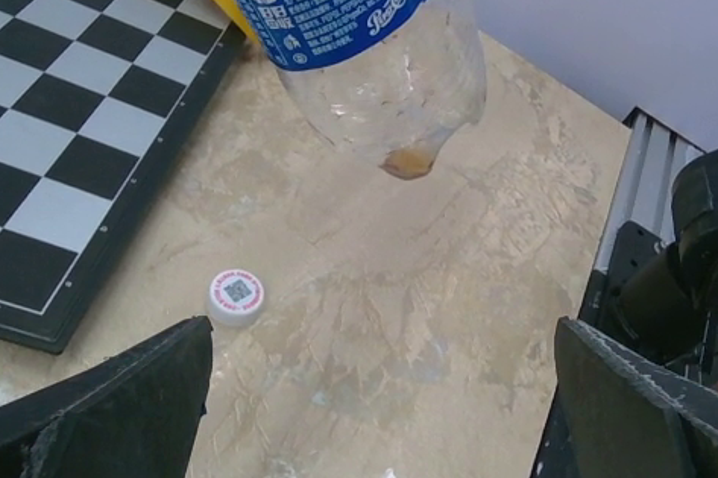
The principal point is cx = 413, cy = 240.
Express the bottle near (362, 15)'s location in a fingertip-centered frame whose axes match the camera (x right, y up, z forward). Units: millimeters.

[-5, 81, 1]

